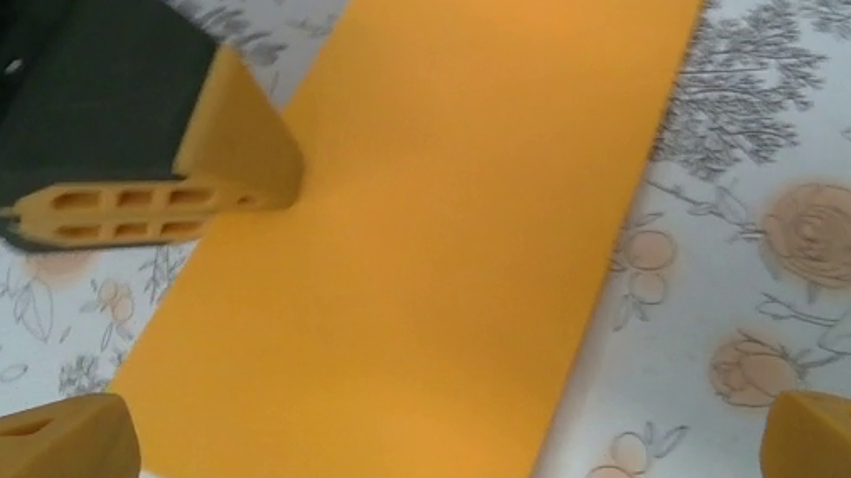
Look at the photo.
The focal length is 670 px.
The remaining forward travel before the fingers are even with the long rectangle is 9.3 cm.
